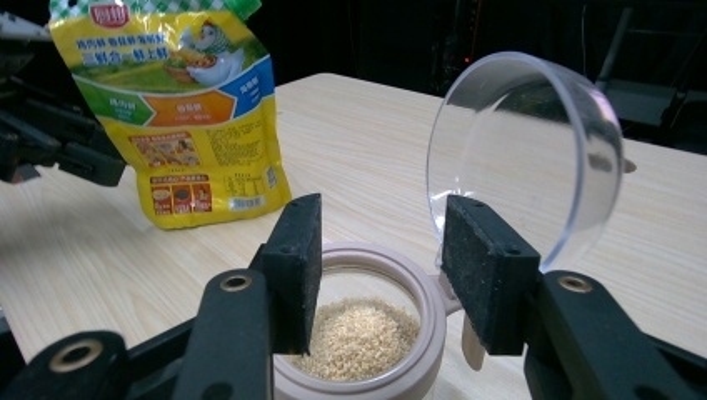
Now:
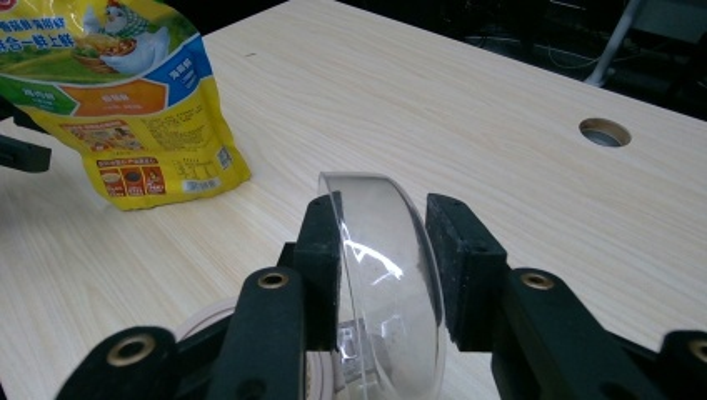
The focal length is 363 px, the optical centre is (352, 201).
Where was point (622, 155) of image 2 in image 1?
[633, 178]
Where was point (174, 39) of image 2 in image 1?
[247, 59]
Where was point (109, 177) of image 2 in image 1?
[159, 194]
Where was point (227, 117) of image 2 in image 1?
hidden
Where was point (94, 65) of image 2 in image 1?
[179, 76]
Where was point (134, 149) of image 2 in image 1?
[189, 164]
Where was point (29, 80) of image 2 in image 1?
[118, 90]
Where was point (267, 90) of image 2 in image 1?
[297, 138]
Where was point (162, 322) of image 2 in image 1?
hidden
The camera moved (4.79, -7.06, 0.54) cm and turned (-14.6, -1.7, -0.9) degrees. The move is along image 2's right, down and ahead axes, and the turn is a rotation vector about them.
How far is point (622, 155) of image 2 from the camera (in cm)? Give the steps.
Same point in image 1: (633, 178)
Lens distortion: small
Corrected for the turn = (633, 178) rotated by (14.6, 1.7, 0.9) degrees = (666, 85)
Disparity in y = 85 − 155 = -70 px
Pixels from centre = 85 − 201 = -116 px
Depth = (focal length × move down − pixels from centre × move ahead) / disparity = (363 × (-7.06) − (-116) × 0.54) / (-70) = (-2562.78 − (-62.64)) / (-70) = -2500.14 / (-70) = 35.7 cm
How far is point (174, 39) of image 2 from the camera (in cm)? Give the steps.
Same point in image 1: (247, 59)
Lens distortion: small
Corrected for the turn = (247, 59) rotated by (14.6, 1.7, 0.9) degrees = (247, -62)
Disparity in y = -62 − 39 = -101 px
Pixels from centre = -62 − 201 = -263 px
Depth = (focal length × move down − pixels from centre × move ahead) / disparity = (363 × (-7.06) − (-263) × 0.54) / (-101) = (-2562.78 − (-142.02)) / (-101) = -2420.76 / (-101) = 24.0 cm
